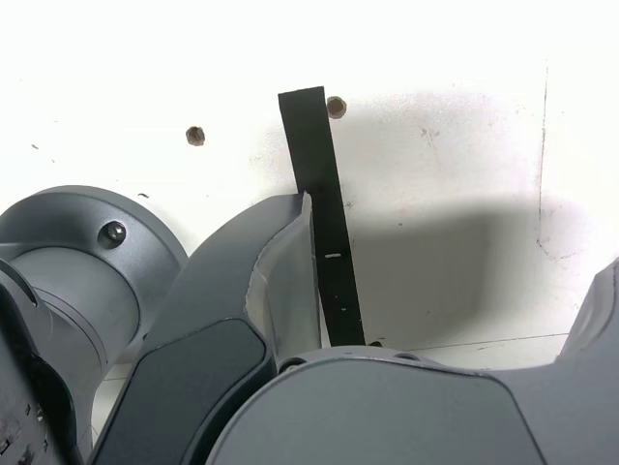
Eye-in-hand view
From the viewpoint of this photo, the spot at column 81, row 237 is 0.17 m away.
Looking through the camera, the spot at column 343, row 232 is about 0.19 m away.
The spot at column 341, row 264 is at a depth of 0.20 m.
